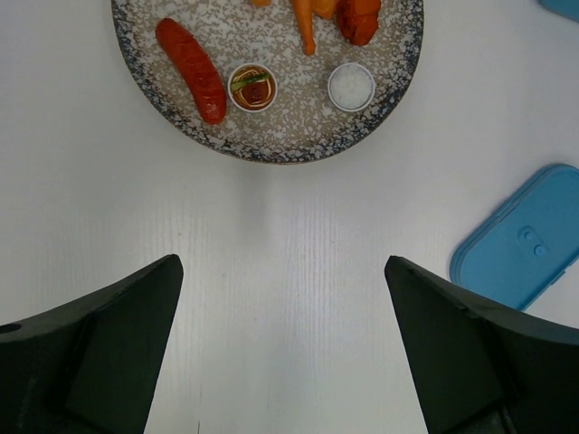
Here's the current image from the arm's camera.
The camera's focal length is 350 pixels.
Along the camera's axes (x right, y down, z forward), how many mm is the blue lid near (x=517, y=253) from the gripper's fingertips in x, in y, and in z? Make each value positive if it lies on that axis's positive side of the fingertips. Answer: (243, 16, 221)
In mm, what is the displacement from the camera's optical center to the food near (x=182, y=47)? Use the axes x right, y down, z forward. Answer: (-90, -143, 290)
